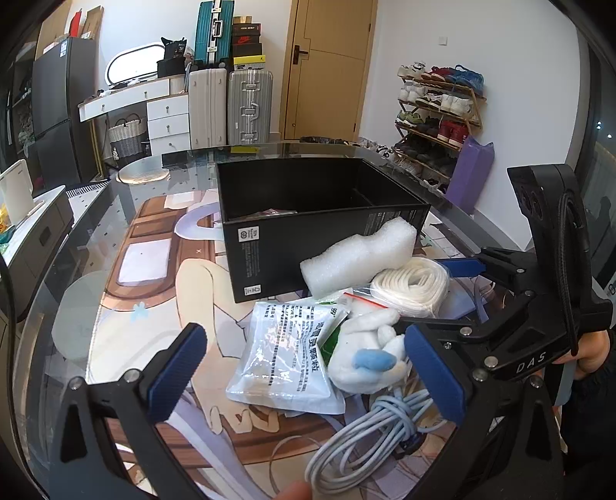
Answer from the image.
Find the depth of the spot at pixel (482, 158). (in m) 1.063 m
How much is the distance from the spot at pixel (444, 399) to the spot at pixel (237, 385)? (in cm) 11.5 cm
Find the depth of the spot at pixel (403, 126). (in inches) 60.5 in
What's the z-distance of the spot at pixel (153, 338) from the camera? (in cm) 14.2 cm
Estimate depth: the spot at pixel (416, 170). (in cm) 169.2 cm
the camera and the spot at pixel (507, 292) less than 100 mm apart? no
